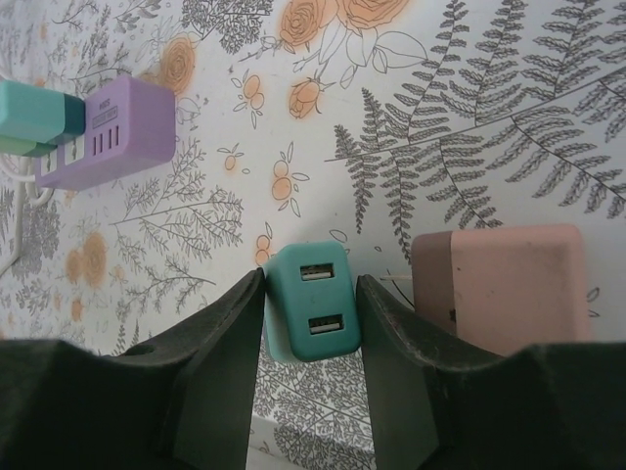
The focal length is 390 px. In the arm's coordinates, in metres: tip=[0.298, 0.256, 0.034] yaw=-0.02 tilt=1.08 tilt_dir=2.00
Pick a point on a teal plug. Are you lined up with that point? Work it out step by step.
Teal plug: at (311, 320)
Spot straight below the gripper: (310, 282)
Gap right in the picture ≈ 0.015 m
Gap up in the picture ≈ -0.011 m
Picture right, in the arm's axes = (cos(yaw), sin(yaw)) = (cos(-0.02), sin(-0.02)) = (1.000, -0.020)
Picture up, in the arm's axes = (-sin(yaw), cos(yaw)) = (0.020, 1.000)
Move = gap right × picture right + gap up × picture up = 0.015 × (1.000, -0.020) + (-0.011) × (0.020, 1.000) = (0.015, -0.011) m
Target = tip + move = (0.298, 0.256) + (0.015, -0.011) = (0.313, 0.245) m
Length of the move = √(0.015² + (-0.011)²) = 0.019 m
Lined up (within 0.02 m)? 0.019 < 0.02, so yes
